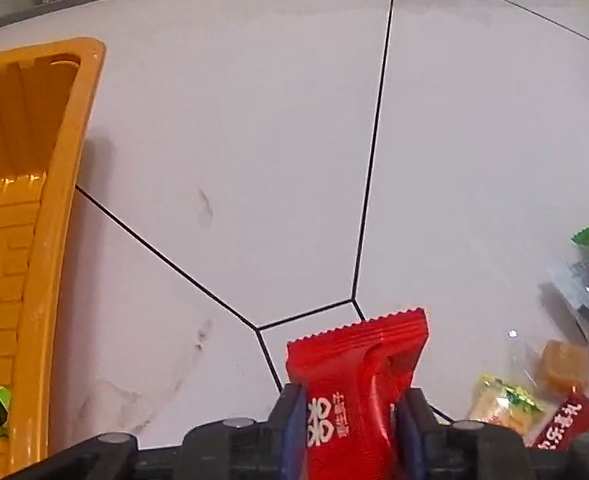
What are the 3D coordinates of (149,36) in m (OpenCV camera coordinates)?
(-0.109, -0.149, 0.392)

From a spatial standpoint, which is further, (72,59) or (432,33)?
(432,33)

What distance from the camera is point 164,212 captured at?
0.929 feet

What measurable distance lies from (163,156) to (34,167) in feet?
0.244

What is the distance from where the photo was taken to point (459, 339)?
0.239 meters

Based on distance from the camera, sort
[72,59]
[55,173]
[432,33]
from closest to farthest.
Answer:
[55,173] → [72,59] → [432,33]

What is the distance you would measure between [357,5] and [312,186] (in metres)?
0.210

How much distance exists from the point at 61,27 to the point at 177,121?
0.565ft

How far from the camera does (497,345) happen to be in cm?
23.7

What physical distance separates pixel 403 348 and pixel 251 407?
85 millimetres

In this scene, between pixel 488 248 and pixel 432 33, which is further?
pixel 432 33

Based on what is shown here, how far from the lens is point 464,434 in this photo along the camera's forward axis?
0.102 metres

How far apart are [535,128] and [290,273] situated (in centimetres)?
19.3

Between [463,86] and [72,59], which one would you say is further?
[463,86]

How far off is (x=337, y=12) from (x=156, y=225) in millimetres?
242

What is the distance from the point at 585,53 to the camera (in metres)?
0.406

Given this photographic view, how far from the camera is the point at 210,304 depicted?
25.0 centimetres

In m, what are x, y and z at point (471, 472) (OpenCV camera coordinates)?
(0.032, 0.043, 0.095)

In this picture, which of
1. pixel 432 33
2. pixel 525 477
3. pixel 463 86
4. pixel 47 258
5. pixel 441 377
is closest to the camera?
pixel 525 477

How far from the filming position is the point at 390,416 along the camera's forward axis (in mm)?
145

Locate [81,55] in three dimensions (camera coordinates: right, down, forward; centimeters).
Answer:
(-10.6, -9.0, 25.7)

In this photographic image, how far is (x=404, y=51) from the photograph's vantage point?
385 mm

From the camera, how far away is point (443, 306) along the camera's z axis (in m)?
0.250
